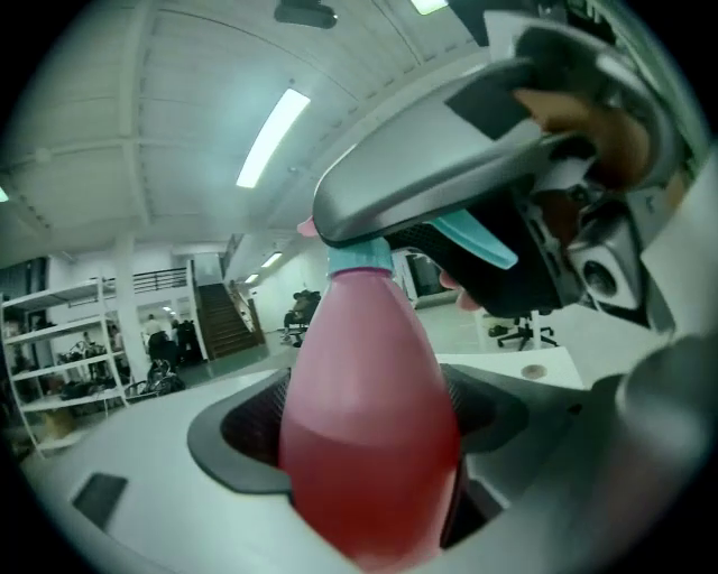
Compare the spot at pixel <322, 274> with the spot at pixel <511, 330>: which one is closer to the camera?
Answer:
The nearer one is the spot at pixel <511, 330>.
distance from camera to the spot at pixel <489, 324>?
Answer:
Roughly 4.7 feet from the viewpoint.
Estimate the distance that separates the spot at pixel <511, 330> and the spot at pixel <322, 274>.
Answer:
11.9 feet
